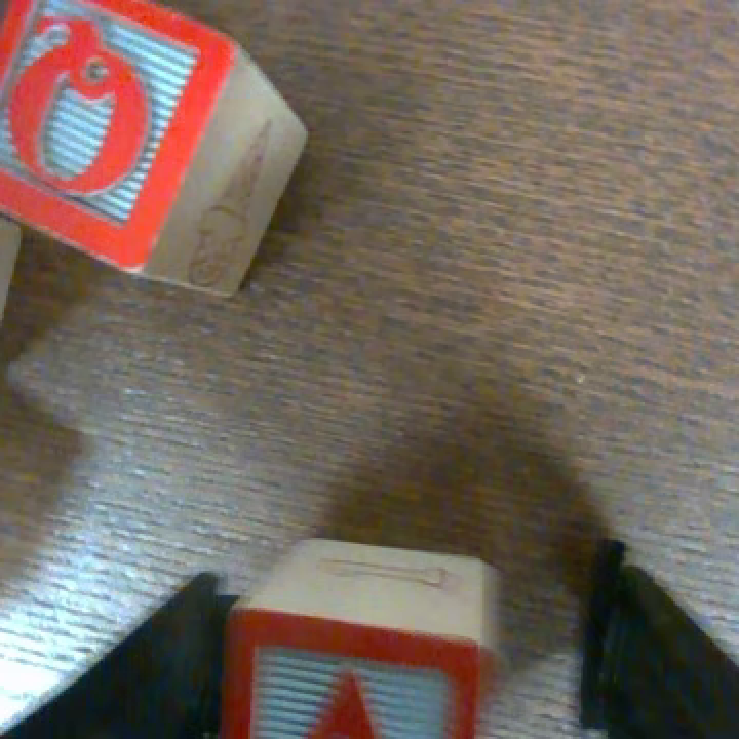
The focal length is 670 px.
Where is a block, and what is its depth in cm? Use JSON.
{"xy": [132, 136], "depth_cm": 7.9}
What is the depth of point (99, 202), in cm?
8.0
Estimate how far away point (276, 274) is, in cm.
10.8
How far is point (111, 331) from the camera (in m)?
0.113
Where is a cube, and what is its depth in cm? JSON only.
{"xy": [362, 633], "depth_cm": 7.4}
